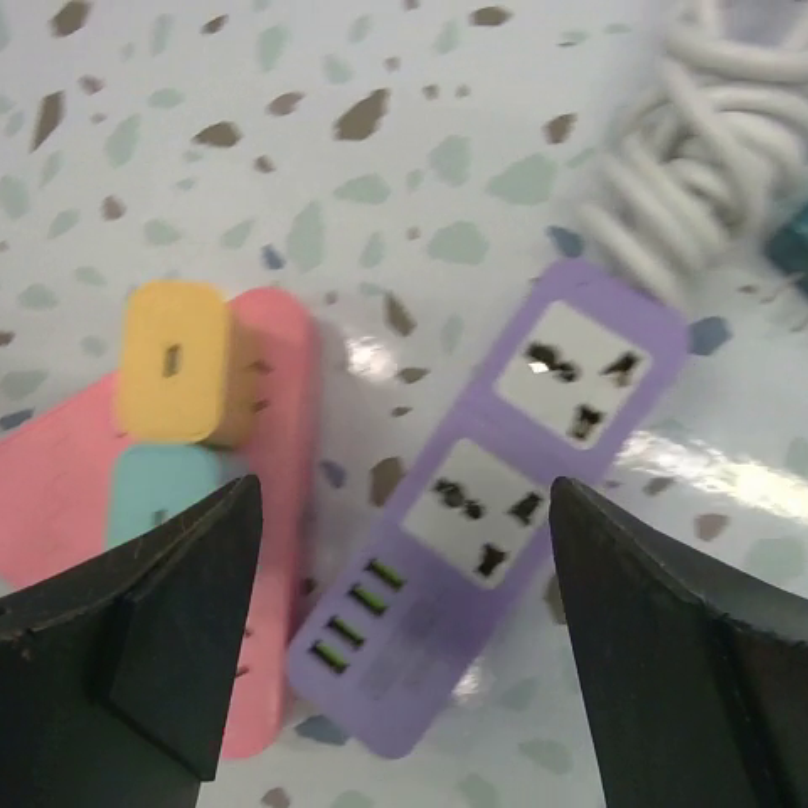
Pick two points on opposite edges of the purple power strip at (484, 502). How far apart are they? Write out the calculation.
Physical size ≈ 15.5 cm
Endpoints: (333, 719), (632, 291)
Apparent size = √((632 − 333)² + (719 − 291)²) = 522 px
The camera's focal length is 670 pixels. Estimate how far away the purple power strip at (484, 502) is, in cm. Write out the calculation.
Distance from the camera = focal length × physical size ÷ apparent size = 670 × 15.5 ÷ 522 = 19.9 cm
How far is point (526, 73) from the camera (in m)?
0.240
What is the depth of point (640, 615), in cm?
8.9
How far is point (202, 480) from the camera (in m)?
0.170
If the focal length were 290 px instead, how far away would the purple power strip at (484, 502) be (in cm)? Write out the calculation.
Distance from the camera = focal length × physical size ÷ apparent size = 290 × 15.5 ÷ 522 = 8.6 cm
